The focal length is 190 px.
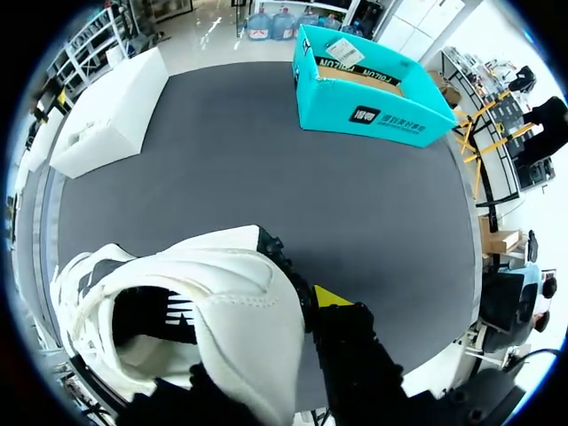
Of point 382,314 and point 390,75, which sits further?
point 390,75

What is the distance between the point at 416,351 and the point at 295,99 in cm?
75.6

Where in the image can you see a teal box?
[373, 98]

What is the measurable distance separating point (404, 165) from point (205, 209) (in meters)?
0.485

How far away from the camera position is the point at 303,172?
1.208ft

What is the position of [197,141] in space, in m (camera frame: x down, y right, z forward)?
(-0.169, -0.220, 0.343)

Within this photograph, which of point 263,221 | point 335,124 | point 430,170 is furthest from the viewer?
point 430,170

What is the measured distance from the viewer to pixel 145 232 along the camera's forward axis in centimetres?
29.2

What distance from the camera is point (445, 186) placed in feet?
1.463

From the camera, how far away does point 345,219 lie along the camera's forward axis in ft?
1.200

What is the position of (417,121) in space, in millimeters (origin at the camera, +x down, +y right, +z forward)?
(-230, 285, 330)

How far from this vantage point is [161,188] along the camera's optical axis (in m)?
0.313

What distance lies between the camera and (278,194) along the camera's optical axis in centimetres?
35.2

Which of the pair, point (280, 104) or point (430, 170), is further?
point (430, 170)

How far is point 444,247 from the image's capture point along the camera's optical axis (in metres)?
0.406

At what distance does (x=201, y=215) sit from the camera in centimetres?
32.0

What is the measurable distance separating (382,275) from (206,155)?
0.453 metres

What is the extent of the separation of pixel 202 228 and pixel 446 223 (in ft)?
2.060
